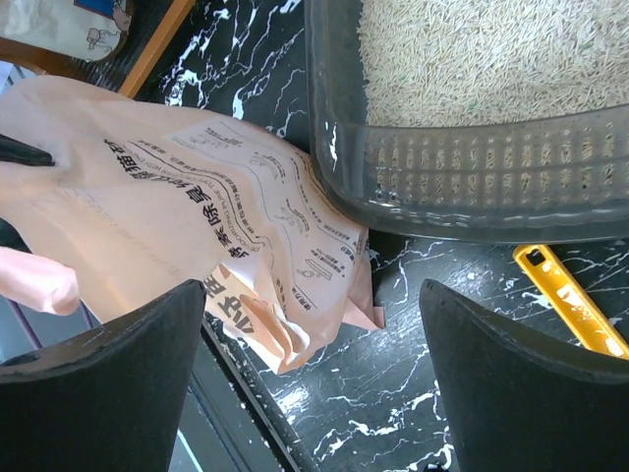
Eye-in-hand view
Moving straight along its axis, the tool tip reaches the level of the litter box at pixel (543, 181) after 8.8 cm.
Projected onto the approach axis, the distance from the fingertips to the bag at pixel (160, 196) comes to 5.9 cm.
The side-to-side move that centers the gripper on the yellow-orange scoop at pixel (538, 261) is 16.9 cm right.
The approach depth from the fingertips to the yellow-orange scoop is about 9.3 cm.
